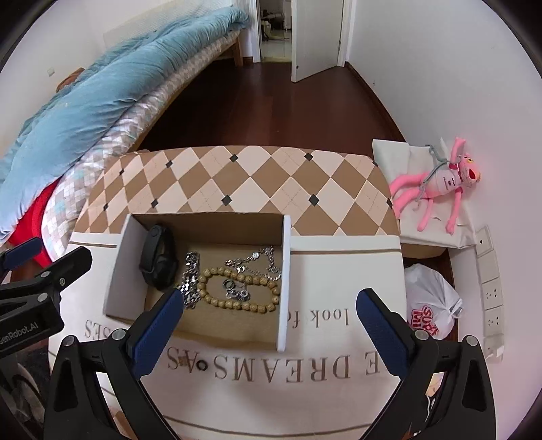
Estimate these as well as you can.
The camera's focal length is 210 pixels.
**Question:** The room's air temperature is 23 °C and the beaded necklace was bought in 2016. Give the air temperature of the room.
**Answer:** 23 °C

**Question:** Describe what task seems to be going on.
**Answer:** Small items such as jewellery seem to be getting sorted into or out of an open container on a table.

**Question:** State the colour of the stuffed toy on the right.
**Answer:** The stuffed toy is pink.

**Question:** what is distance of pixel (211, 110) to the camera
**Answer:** 118.5 centimetres

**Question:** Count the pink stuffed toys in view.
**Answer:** There is one pink stuffed toy.

